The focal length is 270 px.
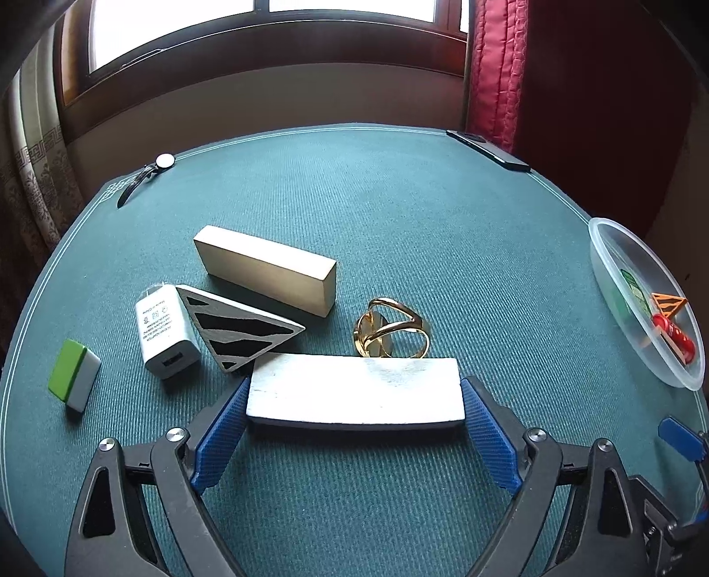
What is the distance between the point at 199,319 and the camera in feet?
0.308

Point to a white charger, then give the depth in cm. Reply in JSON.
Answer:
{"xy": [166, 338], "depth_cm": 10.6}

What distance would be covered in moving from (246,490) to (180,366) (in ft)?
0.226

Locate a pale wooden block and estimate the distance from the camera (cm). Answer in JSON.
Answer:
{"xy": [266, 275], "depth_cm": 13.7}

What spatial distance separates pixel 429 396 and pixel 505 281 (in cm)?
11.4

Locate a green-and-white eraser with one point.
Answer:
[75,375]

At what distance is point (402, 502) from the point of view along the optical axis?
85 millimetres

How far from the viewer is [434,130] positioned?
1.454ft

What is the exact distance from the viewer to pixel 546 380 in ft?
0.398

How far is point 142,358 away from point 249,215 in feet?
0.457

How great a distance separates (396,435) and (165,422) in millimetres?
111

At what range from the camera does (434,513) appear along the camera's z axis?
80 mm

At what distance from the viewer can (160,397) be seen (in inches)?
4.16

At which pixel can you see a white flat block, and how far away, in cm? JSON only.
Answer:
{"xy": [354, 386], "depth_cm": 10.3}

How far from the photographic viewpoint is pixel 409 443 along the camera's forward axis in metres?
0.102

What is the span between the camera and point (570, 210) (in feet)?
0.942

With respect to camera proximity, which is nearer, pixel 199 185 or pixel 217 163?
pixel 199 185

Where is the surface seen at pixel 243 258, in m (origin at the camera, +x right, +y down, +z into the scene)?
(-0.058, -0.016, 0.135)

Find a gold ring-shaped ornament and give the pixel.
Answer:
(392, 327)

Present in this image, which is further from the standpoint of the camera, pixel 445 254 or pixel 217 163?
pixel 217 163

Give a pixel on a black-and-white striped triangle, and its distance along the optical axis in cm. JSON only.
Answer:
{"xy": [239, 329], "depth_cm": 10.2}

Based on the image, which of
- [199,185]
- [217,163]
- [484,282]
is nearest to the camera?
[484,282]

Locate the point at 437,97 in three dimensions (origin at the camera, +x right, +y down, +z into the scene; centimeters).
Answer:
(20.4, -47.9, 53.9)
